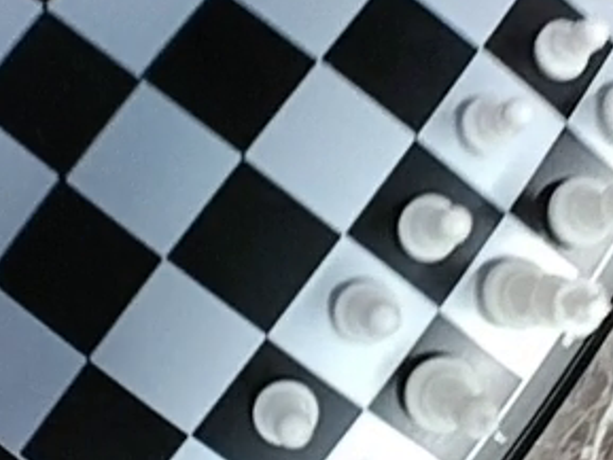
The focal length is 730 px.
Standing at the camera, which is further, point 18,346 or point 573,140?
point 573,140

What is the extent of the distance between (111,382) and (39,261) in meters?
0.035

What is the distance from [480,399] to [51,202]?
0.381ft

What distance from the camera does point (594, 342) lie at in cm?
19.1

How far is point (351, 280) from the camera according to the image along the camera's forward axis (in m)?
0.181

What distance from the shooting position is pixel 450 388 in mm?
174

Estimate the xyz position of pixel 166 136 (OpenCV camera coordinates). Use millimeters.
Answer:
(-34, -23, 176)

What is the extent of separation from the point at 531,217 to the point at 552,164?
0.053 ft

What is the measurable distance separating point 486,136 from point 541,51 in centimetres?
3.1

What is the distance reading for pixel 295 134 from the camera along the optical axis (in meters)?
0.181

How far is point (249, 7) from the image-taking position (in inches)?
7.09

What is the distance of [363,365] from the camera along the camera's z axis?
0.181 m

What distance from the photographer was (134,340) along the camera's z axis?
0.570 ft

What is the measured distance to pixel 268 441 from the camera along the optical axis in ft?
0.581

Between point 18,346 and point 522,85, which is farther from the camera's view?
point 522,85

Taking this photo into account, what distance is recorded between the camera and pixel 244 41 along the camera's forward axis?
0.180 metres

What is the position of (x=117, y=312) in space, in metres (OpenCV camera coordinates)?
(-0.046, 0.020, 0.173)

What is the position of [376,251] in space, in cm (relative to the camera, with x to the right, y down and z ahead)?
(1.8, 0.5, 18.2)

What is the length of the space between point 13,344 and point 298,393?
7.2 cm

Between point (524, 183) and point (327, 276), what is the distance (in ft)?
0.193
